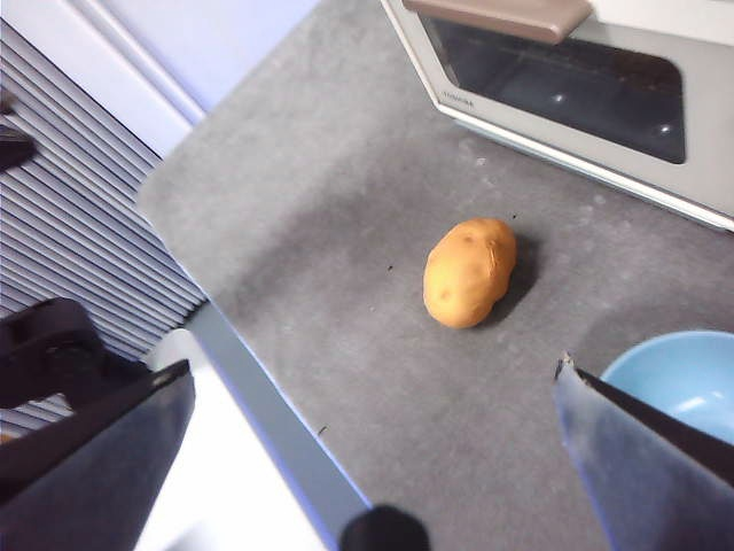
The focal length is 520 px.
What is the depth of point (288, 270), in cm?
55.2
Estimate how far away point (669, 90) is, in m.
0.289
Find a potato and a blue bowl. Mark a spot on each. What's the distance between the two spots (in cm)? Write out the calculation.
Potato: at (470, 264), depth ≈ 38.5 cm
Blue bowl: at (679, 373), depth ≈ 31.6 cm
Gap in the image plane ≈ 13.2 cm
Depth gap = 38.5 − 31.6 = 6.9 cm
Straight-line distance = √(gap in the image plane² + depth gap²) = √(13.2² + 6.9²) = 14.9 cm
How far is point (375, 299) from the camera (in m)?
0.481
